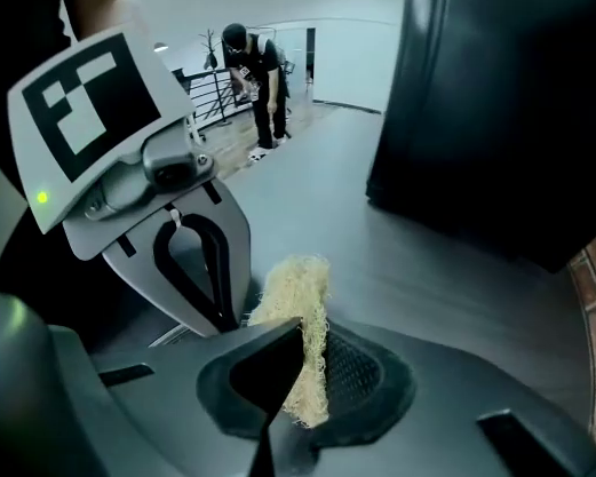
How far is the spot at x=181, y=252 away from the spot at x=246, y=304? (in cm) 11.7 centimetres
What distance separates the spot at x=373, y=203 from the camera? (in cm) 25.4 centimetres
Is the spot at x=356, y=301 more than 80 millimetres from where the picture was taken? Yep
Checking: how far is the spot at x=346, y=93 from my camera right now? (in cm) 272.7 centimetres
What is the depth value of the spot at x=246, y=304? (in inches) 6.5 inches
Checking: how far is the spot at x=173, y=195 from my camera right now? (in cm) 9.3 centimetres
